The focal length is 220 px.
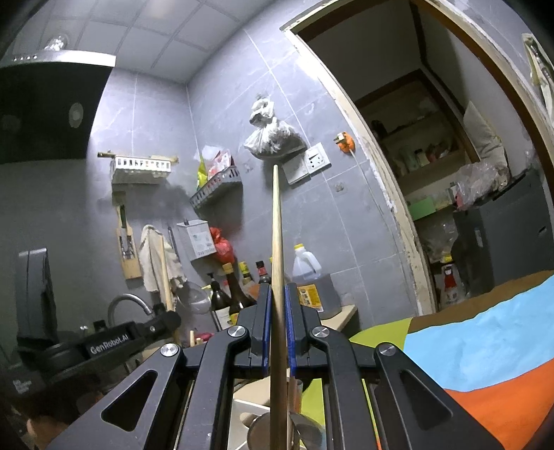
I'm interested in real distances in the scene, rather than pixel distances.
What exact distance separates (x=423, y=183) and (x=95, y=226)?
2.167 metres

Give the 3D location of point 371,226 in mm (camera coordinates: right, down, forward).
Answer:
(288, 4, 622)

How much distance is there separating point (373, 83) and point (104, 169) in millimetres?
2166

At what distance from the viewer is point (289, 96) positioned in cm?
75.5

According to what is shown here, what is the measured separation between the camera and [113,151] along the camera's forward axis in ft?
2.337

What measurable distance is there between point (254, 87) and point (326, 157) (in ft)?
1.705

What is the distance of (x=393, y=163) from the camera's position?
165.1 centimetres

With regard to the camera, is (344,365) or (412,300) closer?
(344,365)

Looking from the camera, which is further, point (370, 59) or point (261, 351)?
point (370, 59)

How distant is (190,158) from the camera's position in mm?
1057

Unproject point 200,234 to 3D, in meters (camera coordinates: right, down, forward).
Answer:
(-0.315, 0.039, 0.856)

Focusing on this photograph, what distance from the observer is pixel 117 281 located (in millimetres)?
586

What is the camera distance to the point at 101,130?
67.7 cm

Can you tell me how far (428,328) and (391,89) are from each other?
2113 mm

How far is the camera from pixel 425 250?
4.902ft

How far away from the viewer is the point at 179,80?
116.8cm

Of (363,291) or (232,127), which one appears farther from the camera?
(232,127)

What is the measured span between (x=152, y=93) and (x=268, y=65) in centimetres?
72.9

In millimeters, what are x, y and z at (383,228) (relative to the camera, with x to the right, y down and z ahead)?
(321, 8, 600)

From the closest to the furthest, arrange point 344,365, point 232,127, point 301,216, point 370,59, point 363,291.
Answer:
point 344,365, point 363,291, point 301,216, point 232,127, point 370,59

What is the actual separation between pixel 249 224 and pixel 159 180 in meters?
0.441

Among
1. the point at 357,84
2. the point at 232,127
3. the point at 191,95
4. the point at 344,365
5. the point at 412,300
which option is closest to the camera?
the point at 344,365

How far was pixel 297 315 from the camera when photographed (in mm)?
90
